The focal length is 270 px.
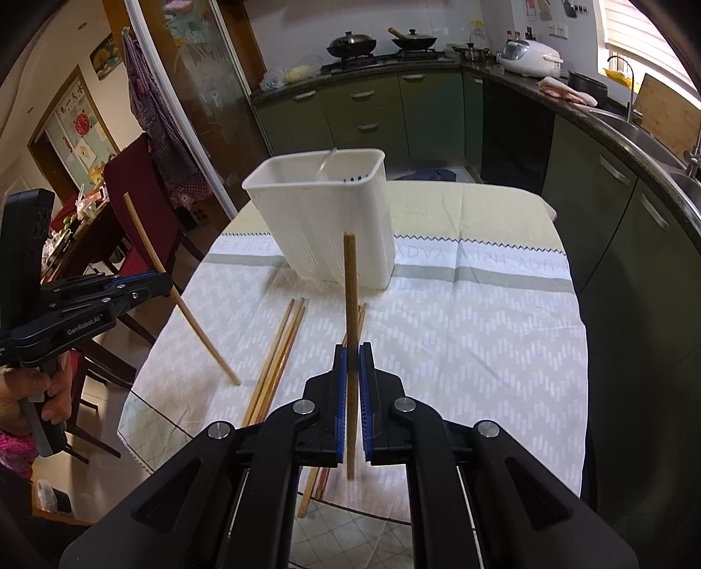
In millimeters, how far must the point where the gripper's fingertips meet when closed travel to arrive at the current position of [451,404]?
159

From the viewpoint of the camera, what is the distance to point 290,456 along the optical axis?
60 millimetres

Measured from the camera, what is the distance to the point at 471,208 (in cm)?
38.3

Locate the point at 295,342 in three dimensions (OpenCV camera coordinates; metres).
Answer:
(-0.062, 0.063, 0.313)

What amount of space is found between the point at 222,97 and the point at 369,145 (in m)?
0.959

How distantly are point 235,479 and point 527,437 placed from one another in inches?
10.06

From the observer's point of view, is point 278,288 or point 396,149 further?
point 396,149

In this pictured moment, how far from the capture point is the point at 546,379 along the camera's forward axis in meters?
0.213

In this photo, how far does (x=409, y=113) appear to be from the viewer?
136.3 centimetres

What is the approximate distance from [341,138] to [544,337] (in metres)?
1.653

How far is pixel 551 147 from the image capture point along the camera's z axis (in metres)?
0.646

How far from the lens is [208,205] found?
50.12 inches

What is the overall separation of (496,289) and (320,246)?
0.214 m

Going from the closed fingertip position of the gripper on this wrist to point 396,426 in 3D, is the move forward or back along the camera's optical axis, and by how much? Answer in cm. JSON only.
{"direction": "back", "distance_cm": 5.5}

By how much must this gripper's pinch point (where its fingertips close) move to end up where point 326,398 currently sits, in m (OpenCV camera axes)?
(-0.008, 0.001, -0.042)

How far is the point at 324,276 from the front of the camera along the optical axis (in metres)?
0.349

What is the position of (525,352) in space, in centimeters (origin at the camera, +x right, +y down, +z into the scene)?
(18.9, 6.8, 23.8)

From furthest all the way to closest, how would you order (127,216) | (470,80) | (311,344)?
1. (470,80)
2. (127,216)
3. (311,344)

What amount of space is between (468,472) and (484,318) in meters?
0.242

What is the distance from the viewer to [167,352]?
0.348m

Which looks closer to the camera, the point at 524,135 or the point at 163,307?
the point at 524,135

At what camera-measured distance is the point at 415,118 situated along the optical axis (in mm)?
1387

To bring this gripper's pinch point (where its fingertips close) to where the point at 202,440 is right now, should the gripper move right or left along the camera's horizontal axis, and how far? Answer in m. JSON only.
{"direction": "left", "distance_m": 0.043}

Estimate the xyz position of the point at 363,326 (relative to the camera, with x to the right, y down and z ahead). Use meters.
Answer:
(0.018, 0.042, 0.304)

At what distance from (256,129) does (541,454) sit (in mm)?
1844

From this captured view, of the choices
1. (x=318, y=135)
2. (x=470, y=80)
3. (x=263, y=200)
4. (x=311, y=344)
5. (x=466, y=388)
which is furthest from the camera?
(x=318, y=135)

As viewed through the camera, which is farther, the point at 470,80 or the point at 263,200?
the point at 470,80
